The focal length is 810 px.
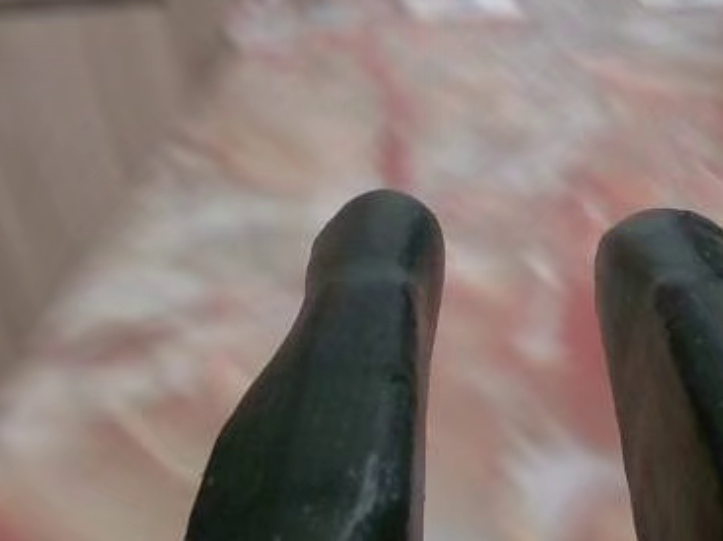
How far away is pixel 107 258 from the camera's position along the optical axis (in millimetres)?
388

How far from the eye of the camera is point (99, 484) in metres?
0.266

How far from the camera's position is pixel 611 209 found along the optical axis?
0.382 metres

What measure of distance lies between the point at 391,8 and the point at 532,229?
1.499 ft

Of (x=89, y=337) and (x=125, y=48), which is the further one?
(x=125, y=48)

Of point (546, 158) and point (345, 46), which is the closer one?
point (546, 158)

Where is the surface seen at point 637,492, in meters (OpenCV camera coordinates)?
(0.030, 0.024, 0.086)

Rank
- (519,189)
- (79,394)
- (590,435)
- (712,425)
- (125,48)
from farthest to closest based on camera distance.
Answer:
(125,48), (519,189), (79,394), (590,435), (712,425)

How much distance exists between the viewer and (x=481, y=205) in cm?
39.9

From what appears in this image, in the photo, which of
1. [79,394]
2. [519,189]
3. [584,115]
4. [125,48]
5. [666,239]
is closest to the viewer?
[666,239]

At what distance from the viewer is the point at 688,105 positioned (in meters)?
0.487

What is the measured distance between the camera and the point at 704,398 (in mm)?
64

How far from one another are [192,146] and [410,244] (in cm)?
42.8

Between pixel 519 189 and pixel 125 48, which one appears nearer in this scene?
pixel 519 189

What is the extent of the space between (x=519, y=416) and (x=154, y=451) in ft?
0.394

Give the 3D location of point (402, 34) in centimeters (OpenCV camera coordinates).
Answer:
(3.6, -20.5, 68.0)

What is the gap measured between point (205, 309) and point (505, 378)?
13.1cm

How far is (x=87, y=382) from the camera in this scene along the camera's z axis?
31.0cm

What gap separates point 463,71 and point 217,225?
0.853 ft

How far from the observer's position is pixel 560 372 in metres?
0.285

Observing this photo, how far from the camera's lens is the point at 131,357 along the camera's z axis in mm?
321

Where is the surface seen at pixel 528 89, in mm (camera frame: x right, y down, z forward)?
(116, -125, 537)

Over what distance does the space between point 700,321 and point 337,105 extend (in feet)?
1.601
